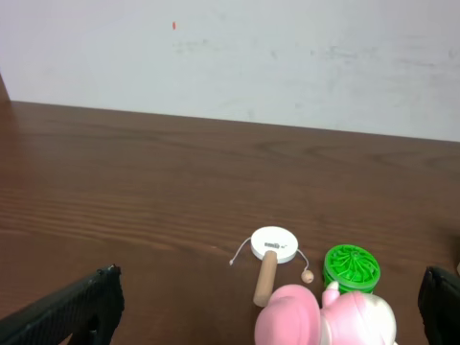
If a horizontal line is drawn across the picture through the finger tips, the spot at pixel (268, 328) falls below it.
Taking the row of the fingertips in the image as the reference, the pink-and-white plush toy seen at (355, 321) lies below it.
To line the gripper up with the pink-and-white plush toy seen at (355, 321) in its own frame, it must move 12.2 cm down.
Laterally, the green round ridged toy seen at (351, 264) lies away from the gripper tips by 8.0 cm to the right.
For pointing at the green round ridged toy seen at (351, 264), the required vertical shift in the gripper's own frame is down.
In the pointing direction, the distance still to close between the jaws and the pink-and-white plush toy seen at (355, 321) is 8.3 cm.
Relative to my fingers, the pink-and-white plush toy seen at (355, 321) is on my right.
